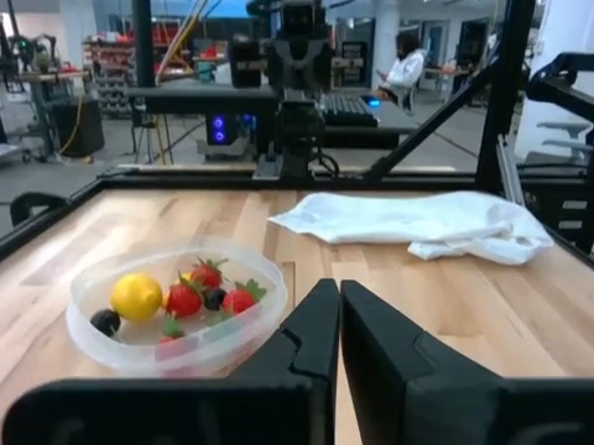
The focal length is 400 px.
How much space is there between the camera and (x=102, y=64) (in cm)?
372.0

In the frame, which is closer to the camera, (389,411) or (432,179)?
(389,411)

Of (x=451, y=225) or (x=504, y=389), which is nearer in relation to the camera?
(x=504, y=389)

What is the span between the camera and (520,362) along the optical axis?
0.350 meters

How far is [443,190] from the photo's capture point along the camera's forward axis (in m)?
0.779

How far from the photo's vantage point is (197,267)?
17.12 inches

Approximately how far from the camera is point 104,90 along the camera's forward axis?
3.791m

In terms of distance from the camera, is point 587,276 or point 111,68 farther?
point 111,68

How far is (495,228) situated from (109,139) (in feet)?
12.818

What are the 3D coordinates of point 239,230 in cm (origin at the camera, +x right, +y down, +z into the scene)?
(-8.5, 1.2, 59.3)

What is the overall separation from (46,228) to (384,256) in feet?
1.623

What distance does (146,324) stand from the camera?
37.8cm

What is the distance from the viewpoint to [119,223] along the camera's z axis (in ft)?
2.018

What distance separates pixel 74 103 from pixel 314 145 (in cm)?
347.4

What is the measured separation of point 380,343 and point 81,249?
562 millimetres

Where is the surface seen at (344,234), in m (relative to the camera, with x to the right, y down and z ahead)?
(0.067, 0.017, 0.563)

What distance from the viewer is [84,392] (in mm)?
35
